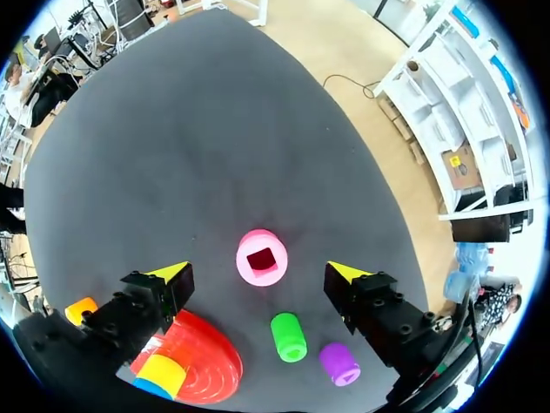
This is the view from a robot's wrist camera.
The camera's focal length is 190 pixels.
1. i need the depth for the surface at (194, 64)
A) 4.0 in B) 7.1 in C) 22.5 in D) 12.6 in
B)
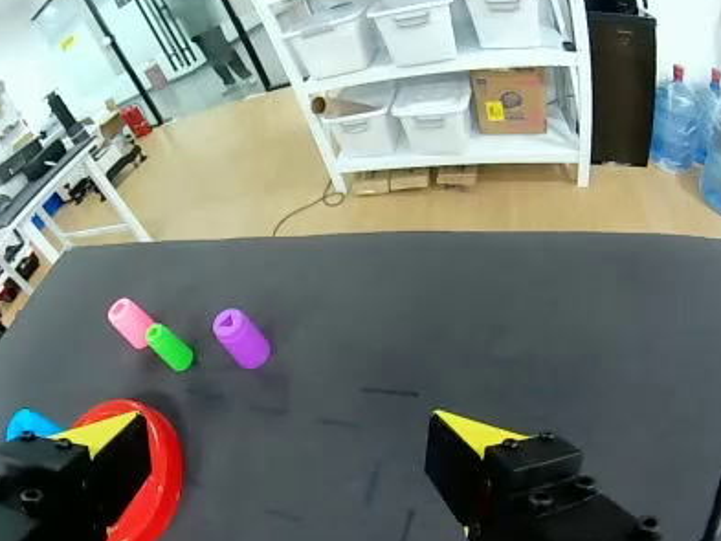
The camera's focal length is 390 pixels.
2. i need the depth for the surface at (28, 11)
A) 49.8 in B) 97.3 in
B)
